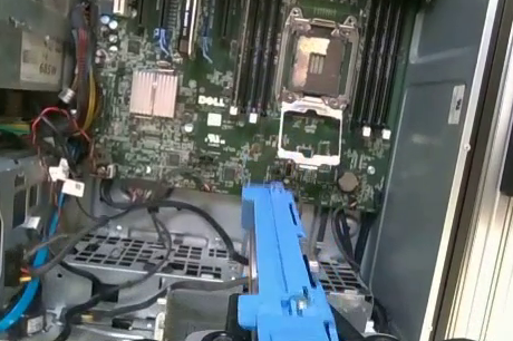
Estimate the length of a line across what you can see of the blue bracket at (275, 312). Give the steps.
True size ~ 2.5 cm
Edge pixels: (238, 321), (326, 301)
Size in the image = sqrt((326 - 238)**2 + (321 - 301)**2) = 90 px
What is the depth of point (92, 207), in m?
0.47
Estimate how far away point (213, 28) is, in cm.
43.8
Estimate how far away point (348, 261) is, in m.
0.50
